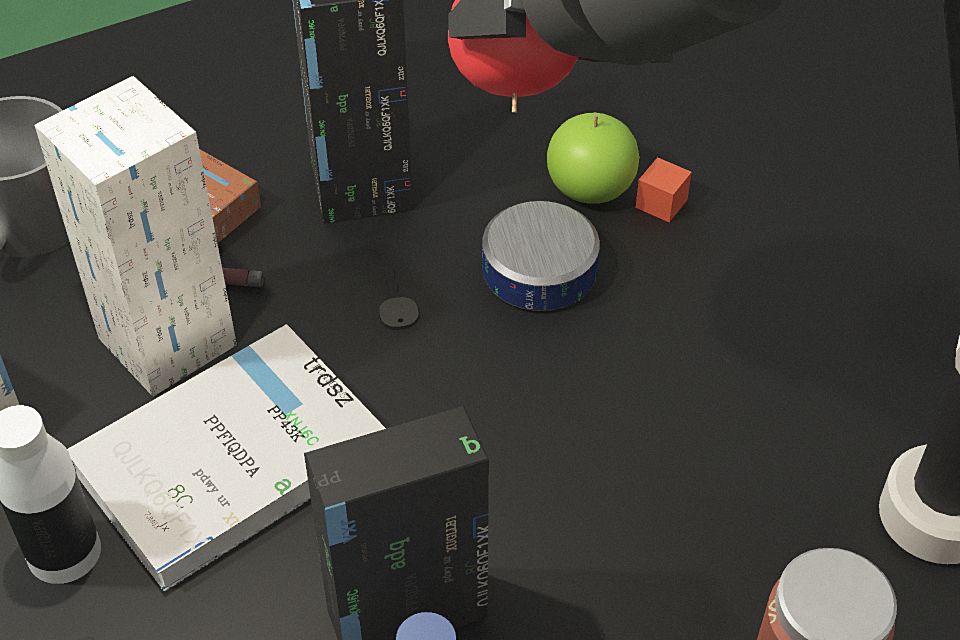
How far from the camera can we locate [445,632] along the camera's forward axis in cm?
73.8

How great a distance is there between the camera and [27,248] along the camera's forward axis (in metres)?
1.092

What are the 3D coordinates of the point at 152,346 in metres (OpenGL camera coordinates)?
(-0.218, -0.018, -0.979)

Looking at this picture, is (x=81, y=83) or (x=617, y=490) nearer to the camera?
(x=617, y=490)

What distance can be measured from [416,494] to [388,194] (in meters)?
0.388

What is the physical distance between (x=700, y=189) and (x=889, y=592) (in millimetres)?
451

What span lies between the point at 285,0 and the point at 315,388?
0.459 m

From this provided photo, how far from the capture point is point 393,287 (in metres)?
1.074

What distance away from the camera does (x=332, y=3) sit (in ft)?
3.189

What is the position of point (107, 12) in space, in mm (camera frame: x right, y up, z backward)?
(-666, 550, -2633)

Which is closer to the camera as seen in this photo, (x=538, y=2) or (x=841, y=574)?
(x=538, y=2)

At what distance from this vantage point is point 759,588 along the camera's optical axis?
2.997 feet

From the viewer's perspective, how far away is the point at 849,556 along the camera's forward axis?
2.571 ft

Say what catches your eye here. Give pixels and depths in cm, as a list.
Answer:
- box [140,231]: 90.7 cm
- key [397,306]: 106.2 cm

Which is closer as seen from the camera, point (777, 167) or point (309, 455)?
point (309, 455)

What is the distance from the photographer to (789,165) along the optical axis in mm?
1164

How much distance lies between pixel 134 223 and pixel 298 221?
23.5 cm

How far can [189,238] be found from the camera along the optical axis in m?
0.942
